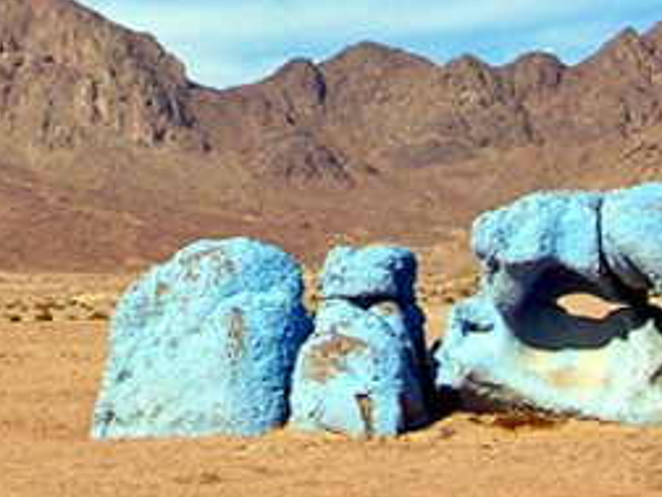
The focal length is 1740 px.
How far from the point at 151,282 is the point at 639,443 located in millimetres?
4952

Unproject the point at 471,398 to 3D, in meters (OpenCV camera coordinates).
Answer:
(1.29, 1.44, 17.65)

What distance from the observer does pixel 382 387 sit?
16629mm

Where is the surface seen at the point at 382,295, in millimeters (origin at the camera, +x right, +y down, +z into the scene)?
(466, 461, 17728)

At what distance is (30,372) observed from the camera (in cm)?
2786

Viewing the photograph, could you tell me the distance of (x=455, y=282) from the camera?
55.9 metres

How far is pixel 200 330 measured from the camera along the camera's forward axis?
17.4 m

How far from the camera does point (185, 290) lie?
17575 mm

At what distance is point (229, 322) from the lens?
17.3 metres

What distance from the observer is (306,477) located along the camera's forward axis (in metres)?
14.1

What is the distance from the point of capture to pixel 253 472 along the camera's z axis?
14481 mm

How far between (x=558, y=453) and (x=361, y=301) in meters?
3.21

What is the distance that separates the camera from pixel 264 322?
17.2m

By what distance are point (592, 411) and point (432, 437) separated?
5.42 ft

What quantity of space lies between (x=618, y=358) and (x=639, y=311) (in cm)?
49

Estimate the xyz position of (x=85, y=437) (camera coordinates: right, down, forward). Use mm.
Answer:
(-2490, 1947, 17847)

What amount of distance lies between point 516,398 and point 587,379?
68cm

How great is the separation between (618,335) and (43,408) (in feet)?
23.8
